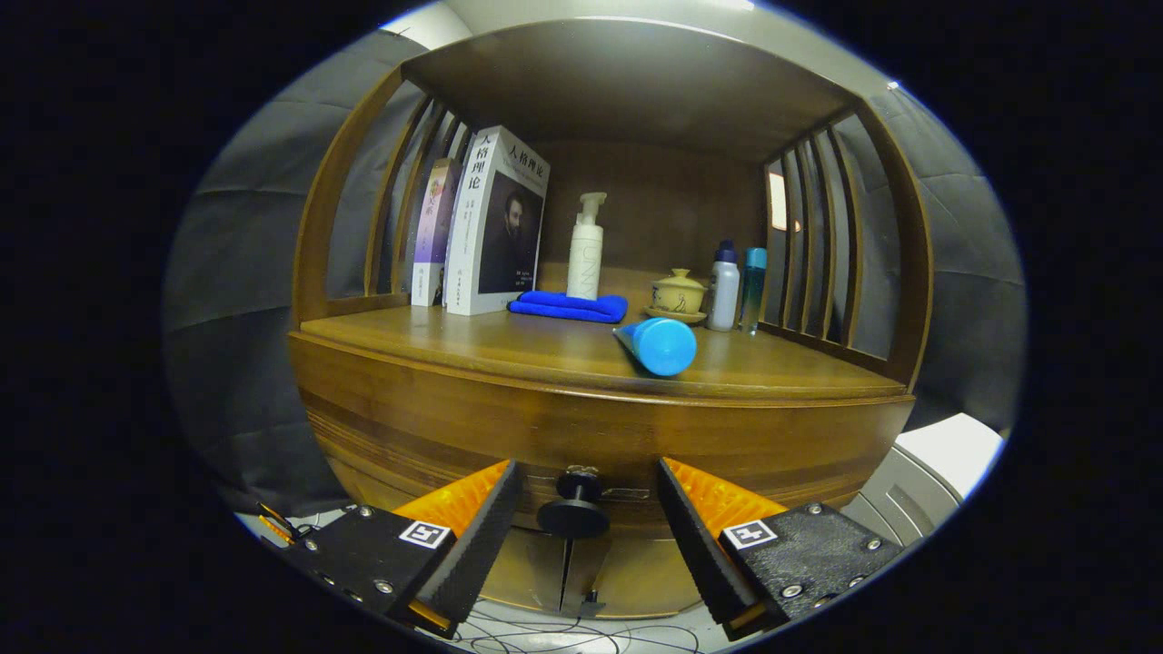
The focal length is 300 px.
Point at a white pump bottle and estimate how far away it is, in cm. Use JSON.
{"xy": [587, 232], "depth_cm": 37.8}
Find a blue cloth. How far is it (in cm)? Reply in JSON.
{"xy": [539, 302], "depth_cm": 35.4}
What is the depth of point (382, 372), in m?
0.150
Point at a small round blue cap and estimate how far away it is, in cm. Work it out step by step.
Location: (664, 346)
Opposite edges: (636, 356), (694, 339)
Size in pixels = √((694 − 636)² + (356 − 339)²) = 60 px
Real size ≈ 3.2 cm
Distance = focal length × real size / size in pixels = 300 × 3.2 / 60 = 16.0 cm
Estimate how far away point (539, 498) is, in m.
0.152
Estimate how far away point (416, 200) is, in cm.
29.8
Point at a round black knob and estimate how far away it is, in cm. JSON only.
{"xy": [571, 516], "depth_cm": 11.3}
